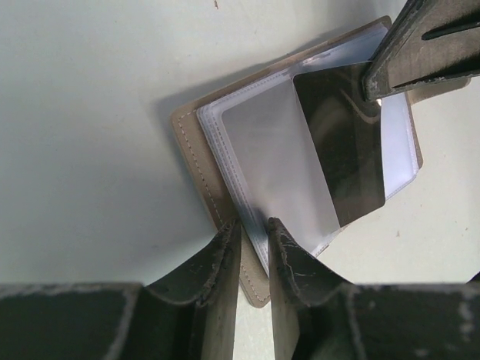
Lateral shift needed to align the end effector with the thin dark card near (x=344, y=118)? right by 0.047 metres
